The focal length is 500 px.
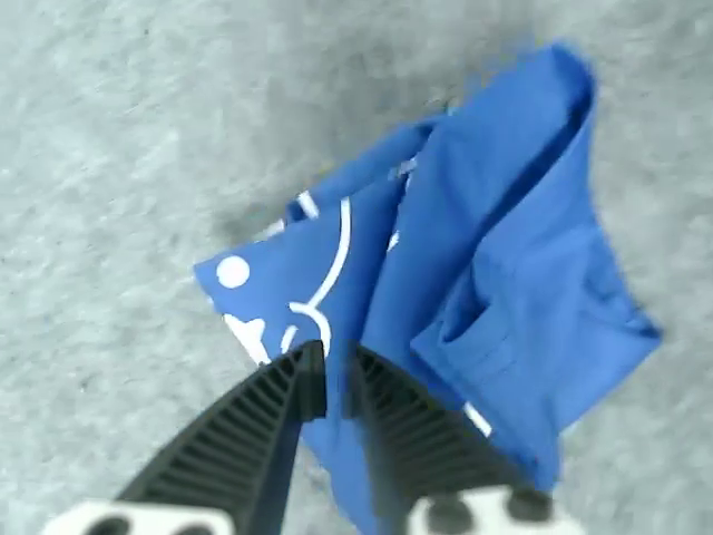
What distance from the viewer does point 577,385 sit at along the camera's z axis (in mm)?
213

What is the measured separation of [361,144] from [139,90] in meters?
0.103

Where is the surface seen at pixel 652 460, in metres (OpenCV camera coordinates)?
(0.130, 0.084, 0.219)

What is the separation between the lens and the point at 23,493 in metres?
0.236

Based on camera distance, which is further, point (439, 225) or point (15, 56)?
point (15, 56)

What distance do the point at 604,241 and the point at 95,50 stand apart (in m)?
0.240

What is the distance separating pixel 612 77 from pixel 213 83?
0.174 m

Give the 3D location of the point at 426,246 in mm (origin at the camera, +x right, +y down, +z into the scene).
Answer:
(29, -9, 207)

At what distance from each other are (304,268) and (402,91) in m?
0.089

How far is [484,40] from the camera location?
0.219 metres

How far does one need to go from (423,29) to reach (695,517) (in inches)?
9.64

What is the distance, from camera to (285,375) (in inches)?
4.54

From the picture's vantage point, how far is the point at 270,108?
224 millimetres

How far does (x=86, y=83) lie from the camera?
0.229 metres

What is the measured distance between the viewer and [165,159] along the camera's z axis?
22.7 cm

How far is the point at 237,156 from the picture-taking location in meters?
0.225

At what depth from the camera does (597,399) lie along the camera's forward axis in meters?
0.214

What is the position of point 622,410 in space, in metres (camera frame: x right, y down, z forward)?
(0.116, 0.062, 0.219)

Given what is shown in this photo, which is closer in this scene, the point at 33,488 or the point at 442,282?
the point at 442,282

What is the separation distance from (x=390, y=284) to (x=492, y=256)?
43mm
